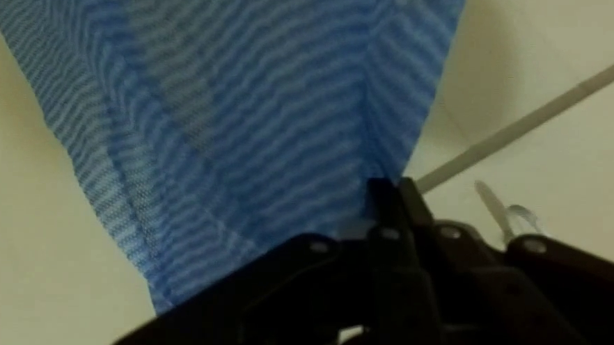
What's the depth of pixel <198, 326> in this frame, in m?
around 0.093 meters
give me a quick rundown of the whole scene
A black gripper is at the bottom of the frame, with a thin blue striped mesh cloth hanging at its tip. Behind it is a cream tiled surface with a grey grout line running diagonally on the right. A small shiny metallic or clear thing is partly visible just above the gripper on the right.
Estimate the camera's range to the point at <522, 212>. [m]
around 0.318 meters
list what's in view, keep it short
Blue mesh cloth, black gripper, pale tiled surface, small shiny object.
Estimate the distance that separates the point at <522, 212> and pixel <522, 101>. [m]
around 0.077 meters
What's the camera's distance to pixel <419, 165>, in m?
around 0.346 meters
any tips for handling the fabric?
It's thin and floppy, so pinch a gathered fold and move it slowly so it doesn't snag.
